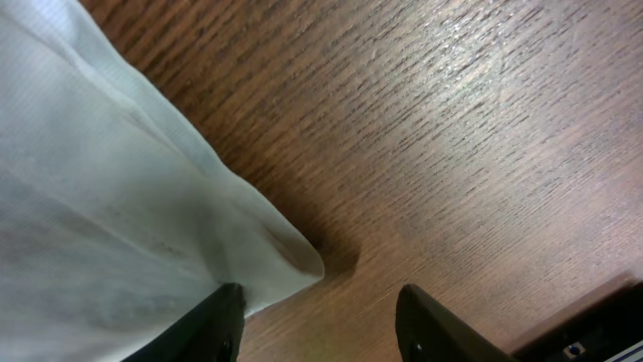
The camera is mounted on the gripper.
Up-down offset from the TCP line to the white garment at (137, 225), per the wrist camera?
Answer:
29 mm up
Side offset from my fingertips to the white garment at (137, 225)?
Answer:
43 mm to the left
